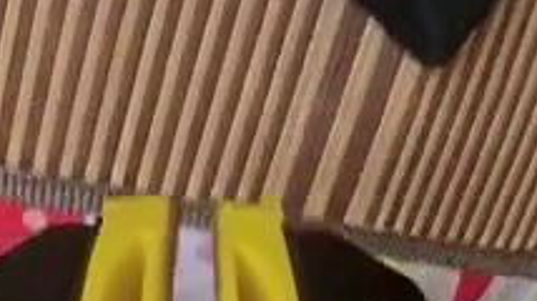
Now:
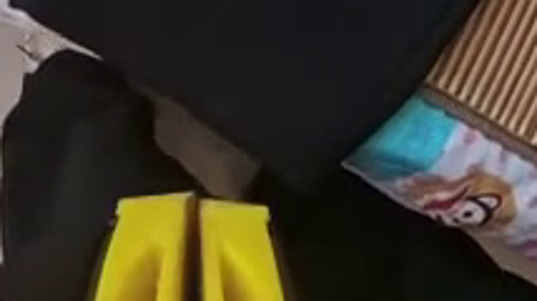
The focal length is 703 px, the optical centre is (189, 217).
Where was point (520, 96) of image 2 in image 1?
out of view
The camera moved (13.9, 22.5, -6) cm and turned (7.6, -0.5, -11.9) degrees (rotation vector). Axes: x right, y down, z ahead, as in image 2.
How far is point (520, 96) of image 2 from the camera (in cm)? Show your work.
Same point in image 1: out of view, so can't triangulate
Depth ≈ 41.1 cm
